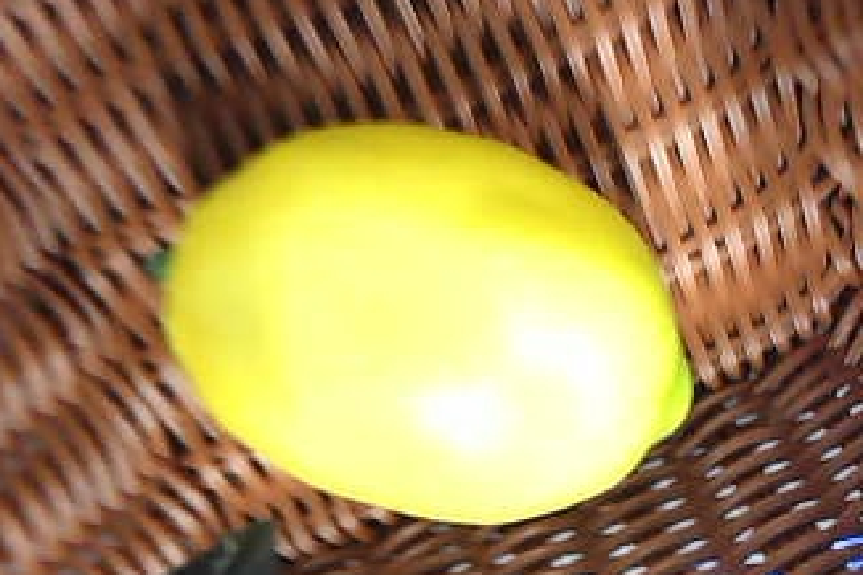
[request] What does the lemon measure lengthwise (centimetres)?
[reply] Approximately 8.2 centimeters.
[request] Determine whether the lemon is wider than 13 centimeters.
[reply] No.
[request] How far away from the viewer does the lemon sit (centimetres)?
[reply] Approximately 16.5 centimeters.
